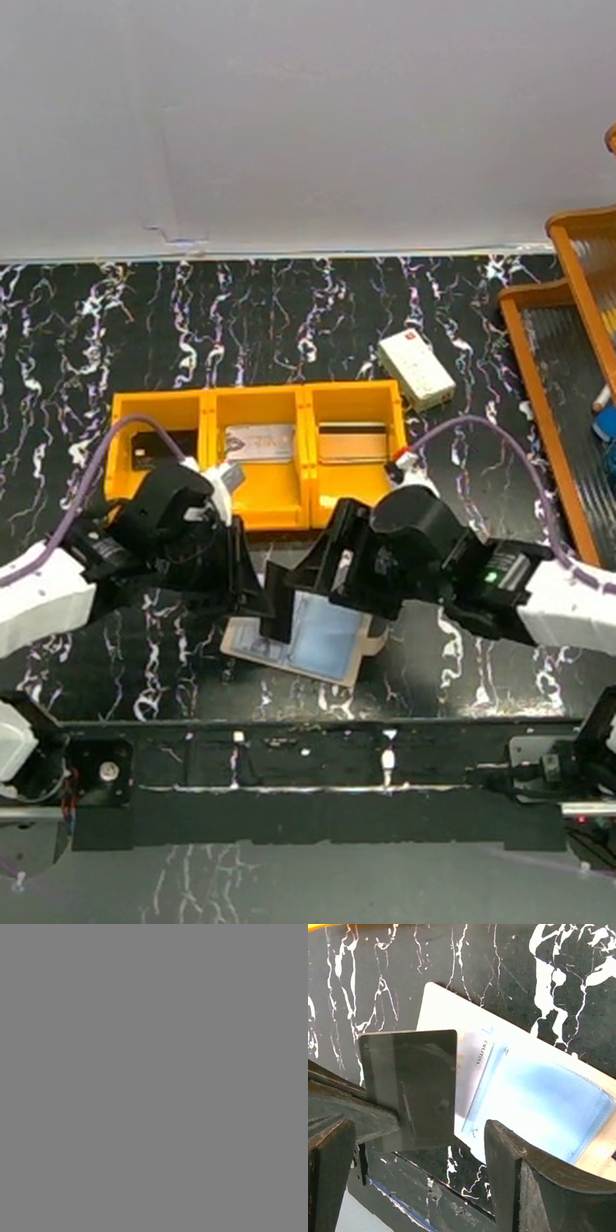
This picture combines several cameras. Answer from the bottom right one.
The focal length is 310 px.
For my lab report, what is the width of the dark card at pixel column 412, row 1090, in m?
roughly 0.052 metres
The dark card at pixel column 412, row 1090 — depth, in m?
roughly 0.183 metres
